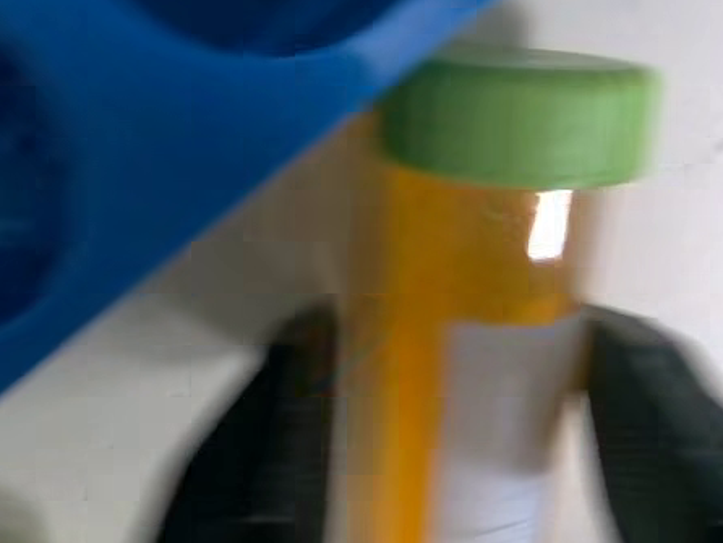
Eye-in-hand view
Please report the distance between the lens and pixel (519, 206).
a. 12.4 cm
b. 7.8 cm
b.
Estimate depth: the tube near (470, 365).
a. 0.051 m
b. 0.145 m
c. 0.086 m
c.
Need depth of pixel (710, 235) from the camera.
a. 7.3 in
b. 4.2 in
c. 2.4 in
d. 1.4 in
b.
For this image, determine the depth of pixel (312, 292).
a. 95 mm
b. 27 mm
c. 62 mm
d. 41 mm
a.
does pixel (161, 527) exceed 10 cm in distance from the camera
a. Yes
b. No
b.
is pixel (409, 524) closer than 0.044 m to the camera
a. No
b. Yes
a.
